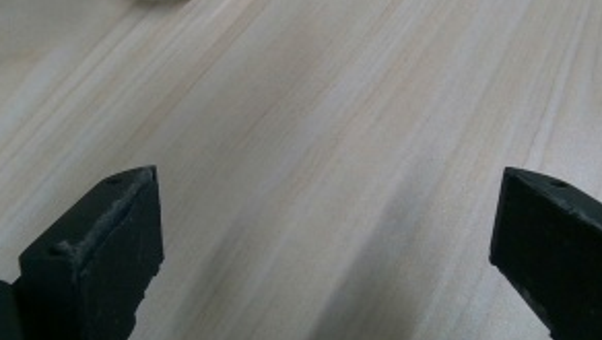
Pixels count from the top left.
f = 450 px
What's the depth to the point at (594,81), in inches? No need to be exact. 6 inches
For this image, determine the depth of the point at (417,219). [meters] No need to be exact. 0.14 meters
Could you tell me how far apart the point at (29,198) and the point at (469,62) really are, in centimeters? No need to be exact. 15 centimeters
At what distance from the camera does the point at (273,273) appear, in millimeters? 125 millimeters
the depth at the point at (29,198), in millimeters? 127 millimeters
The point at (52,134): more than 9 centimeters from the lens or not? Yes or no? yes
